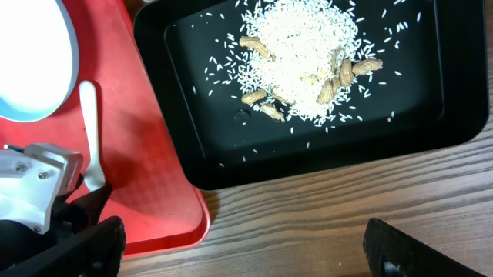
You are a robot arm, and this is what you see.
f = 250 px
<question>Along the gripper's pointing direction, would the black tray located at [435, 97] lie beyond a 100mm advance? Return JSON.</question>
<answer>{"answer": true}</answer>
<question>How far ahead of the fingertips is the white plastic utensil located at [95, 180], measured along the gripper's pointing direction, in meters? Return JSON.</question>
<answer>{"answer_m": 0.201}</answer>
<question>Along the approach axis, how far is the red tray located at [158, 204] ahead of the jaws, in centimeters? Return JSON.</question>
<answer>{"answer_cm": 18.7}</answer>
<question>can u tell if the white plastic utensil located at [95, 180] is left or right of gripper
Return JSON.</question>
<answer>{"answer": "left"}</answer>
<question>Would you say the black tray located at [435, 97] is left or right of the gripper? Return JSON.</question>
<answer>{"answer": "right"}</answer>
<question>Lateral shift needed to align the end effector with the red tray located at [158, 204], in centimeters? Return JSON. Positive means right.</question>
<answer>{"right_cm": -11.3}</answer>
